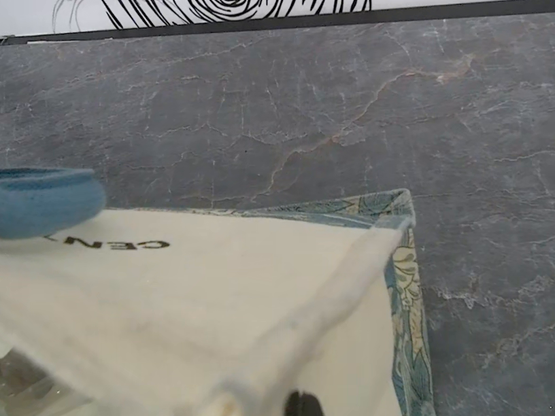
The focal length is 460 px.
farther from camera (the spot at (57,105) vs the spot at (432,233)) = The spot at (57,105)
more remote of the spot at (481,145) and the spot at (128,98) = The spot at (128,98)
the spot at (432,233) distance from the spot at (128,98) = 0.313 m
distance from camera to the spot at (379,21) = 0.403 m
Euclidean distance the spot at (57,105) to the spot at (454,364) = 0.435 m
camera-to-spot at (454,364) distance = 0.279 m
